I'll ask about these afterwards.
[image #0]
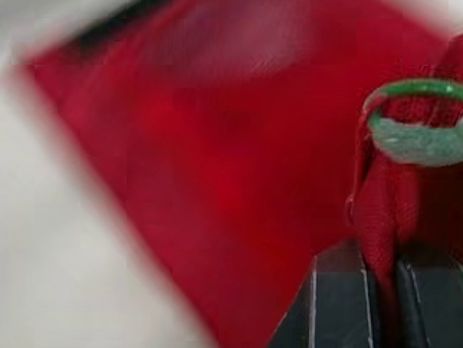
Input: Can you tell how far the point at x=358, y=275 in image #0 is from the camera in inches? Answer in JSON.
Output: {"estimate_in": 2.9}
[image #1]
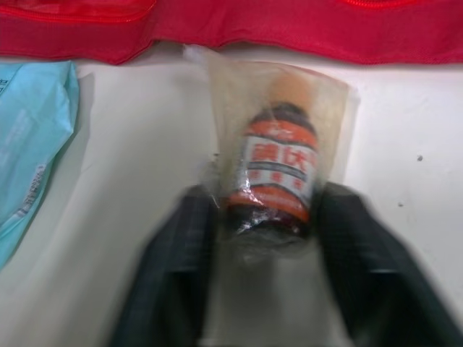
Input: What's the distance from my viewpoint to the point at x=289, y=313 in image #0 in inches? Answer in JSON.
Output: {"estimate_in": 2.7}
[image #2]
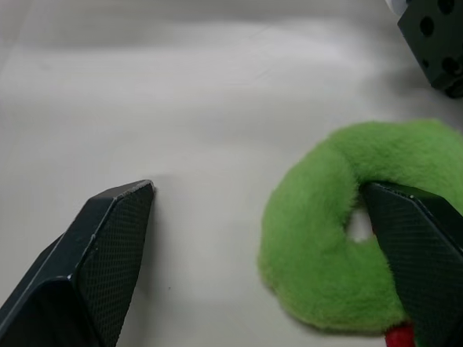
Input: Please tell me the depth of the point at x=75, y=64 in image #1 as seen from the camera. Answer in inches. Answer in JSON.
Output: {"estimate_in": 6.0}
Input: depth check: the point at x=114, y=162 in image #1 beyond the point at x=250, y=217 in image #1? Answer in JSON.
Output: {"estimate": true}
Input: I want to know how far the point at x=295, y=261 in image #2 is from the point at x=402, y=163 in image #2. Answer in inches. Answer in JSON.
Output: {"estimate_in": 1.7}
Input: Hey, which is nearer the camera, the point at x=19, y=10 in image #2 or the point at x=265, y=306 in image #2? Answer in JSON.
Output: {"estimate": "point at x=265, y=306 in image #2"}
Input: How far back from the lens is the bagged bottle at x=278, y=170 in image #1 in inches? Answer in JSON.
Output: {"estimate_in": 3.3}
